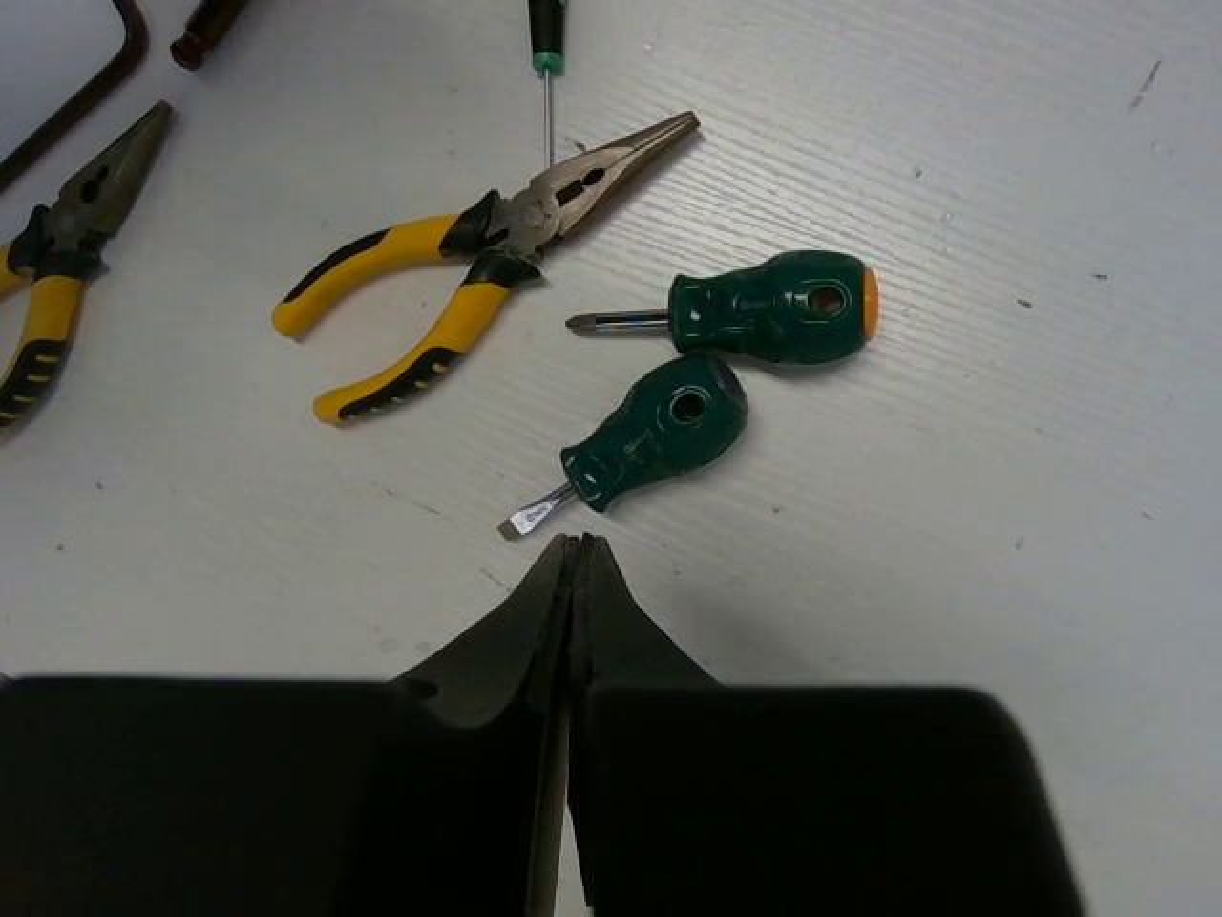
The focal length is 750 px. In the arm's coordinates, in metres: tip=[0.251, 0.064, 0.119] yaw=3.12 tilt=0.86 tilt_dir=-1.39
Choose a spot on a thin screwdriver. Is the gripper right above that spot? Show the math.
Thin screwdriver: pixel (554, 42)
Where the gripper would land: (663, 504)
Gap right in the image ~ -0.036 m
Gap up in the image ~ 0.153 m
Image right, in the arm's axes = (cos(yaw), sin(yaw)) = (cos(3.12), sin(3.12)) = (-1.000, 0.022)
Image up, in the arm's axes = (-sin(yaw), cos(yaw)) = (-0.022, -1.000)
Move = gap right * image right + gap up * image up = -0.036 * (-1.000, 0.022) + 0.153 * (-0.022, -1.000) = (0.033, -0.154) m
Goal = tip + move = (0.251, 0.064) + (0.033, -0.154) = (0.284, -0.090) m
Length of the move = sqrt(0.033**2 + (-0.154)**2) = 0.157 m
Lined up (within 0.02 m)? 0.157 >= 0.02, so no
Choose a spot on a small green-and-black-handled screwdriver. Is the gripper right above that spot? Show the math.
Small green-and-black-handled screwdriver: pixel (804, 306)
Where the gripper would land: (663, 504)
Gap right in the image ~ 0.045 m
Gap up in the image ~ 0.060 m
Image right, in the arm's axes = (cos(yaw), sin(yaw)) = (cos(3.12), sin(3.12)) = (-1.000, 0.022)
Image up, in the arm's axes = (-sin(yaw), cos(yaw)) = (-0.022, -1.000)
Move = gap right * image right + gap up * image up = 0.045 * (-1.000, 0.022) + 0.060 * (-0.022, -1.000) = (-0.046, -0.059) m
Goal = tip + move = (0.251, 0.064) + (-0.046, -0.059) = (0.205, 0.005) m
Length of the move = sqrt((-0.046)**2 + (-0.059)**2) = 0.075 m
Lined up (within 0.02 m)? 0.075 >= 0.02, so no
